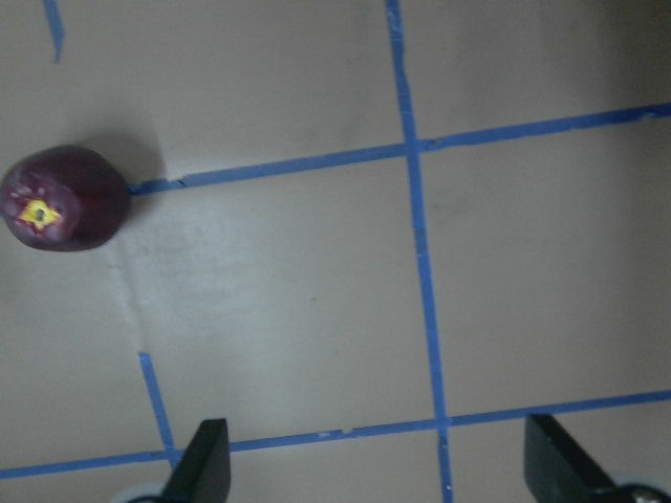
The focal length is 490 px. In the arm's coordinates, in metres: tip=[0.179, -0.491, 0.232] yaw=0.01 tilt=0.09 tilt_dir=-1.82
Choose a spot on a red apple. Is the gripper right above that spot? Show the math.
Red apple: pixel (64, 196)
Spot straight below the gripper: (359, 266)
Gap right in the image ≈ -0.186 m
Gap up in the image ≈ 0.066 m
Image right, in the arm's axes = (cos(yaw), sin(yaw)) = (cos(0.01), sin(0.01)) = (1.000, 0.010)
Image up, in the arm's axes = (-sin(yaw), cos(yaw)) = (-0.010, 1.000)
Move = gap right × image right + gap up × image up = -0.186 × (1.000, 0.010) + 0.066 × (-0.010, 1.000) = (-0.187, 0.064) m
New position = tip + move = (0.179, -0.491) + (-0.187, 0.064) = (-0.008, -0.427) m
Distance to move = √((-0.187)² + 0.064²) = 0.198 m
Lined up (within 0.02 m)? 0.198 ≥ 0.02, so no
